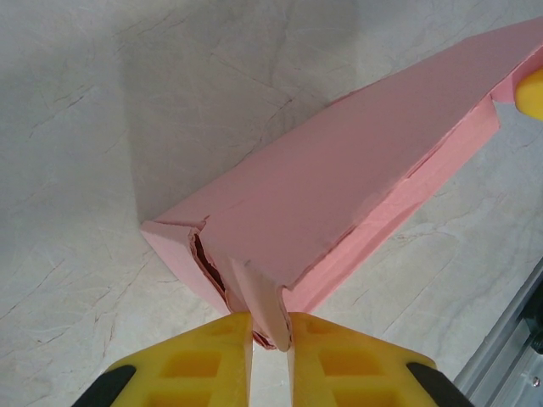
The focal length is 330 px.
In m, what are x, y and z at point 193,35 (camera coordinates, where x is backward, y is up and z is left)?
(-0.193, 0.099, 0.043)

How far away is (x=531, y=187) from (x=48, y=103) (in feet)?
1.447

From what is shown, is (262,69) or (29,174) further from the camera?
(262,69)

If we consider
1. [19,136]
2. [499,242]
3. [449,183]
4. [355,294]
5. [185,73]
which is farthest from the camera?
[499,242]

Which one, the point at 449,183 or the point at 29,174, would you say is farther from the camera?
the point at 449,183

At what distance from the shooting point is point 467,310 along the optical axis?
0.302 metres

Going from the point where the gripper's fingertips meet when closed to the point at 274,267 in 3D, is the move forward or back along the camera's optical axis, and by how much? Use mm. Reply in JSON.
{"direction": "back", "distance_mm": 27}

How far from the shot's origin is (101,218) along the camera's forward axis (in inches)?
6.67

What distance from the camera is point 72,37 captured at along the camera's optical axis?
16.5cm

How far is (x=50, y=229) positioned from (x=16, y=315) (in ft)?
0.137

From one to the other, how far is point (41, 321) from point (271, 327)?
0.133m

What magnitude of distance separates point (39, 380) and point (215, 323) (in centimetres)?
13.2

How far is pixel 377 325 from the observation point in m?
0.252

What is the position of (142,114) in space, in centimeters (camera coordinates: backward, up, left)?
(-18.0, 4.9, 6.7)

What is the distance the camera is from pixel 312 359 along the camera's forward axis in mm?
65

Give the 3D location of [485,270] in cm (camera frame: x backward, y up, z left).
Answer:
(-31.7, -6.3, -21.0)

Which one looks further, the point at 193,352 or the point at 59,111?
the point at 59,111

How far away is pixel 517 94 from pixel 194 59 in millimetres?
161

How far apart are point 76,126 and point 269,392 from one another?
191mm

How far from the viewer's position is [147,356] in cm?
6.7

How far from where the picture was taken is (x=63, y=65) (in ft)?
0.535

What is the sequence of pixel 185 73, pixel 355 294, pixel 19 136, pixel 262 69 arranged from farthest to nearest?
pixel 355 294
pixel 262 69
pixel 185 73
pixel 19 136

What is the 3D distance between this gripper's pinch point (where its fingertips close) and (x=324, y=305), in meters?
0.148

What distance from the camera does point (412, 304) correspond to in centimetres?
27.0

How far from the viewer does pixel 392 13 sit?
26.8 centimetres

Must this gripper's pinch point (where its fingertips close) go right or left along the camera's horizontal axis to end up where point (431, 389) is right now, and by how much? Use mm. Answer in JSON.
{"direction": "right", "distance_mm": 27}

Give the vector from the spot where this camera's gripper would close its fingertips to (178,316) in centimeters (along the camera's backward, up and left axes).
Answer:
(-9.3, -2.8, 5.0)
